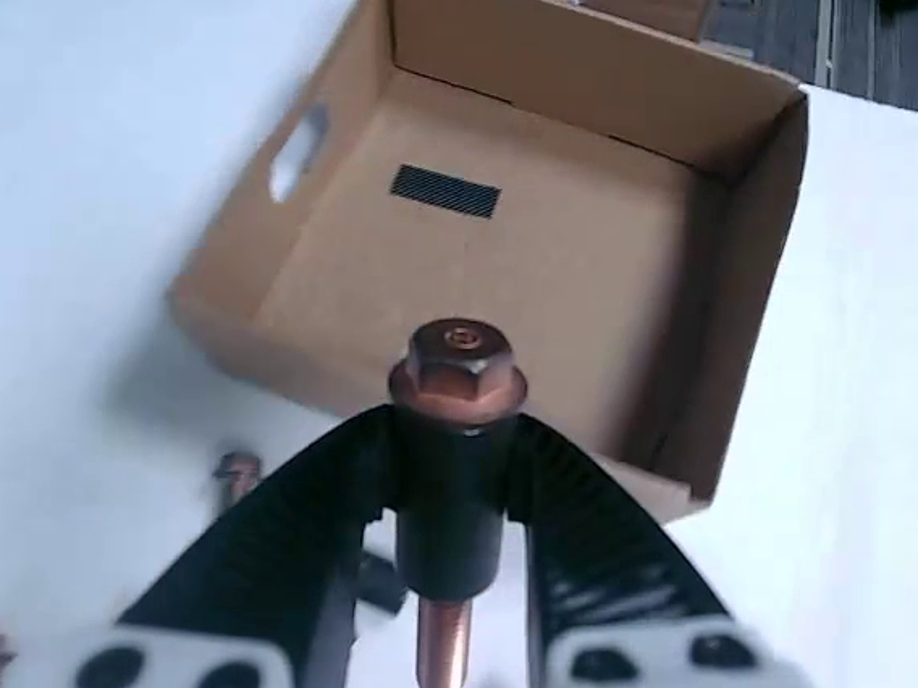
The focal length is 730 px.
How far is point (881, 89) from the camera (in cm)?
128.1
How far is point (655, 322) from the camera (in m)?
0.317
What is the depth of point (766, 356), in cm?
31.5
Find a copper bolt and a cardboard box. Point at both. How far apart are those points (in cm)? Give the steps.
Copper bolt: pixel (443, 624), depth ≈ 13.6 cm
Cardboard box: pixel (642, 155), depth ≈ 35.3 cm
Difference in the image plane ≈ 16.3 cm
Depth difference = 35.3 - 13.6 = 21.7 cm
Straight-line distance = √(difference in the image plane² + depth difference²) = √(16.3² + 21.7²) = 27.1 cm
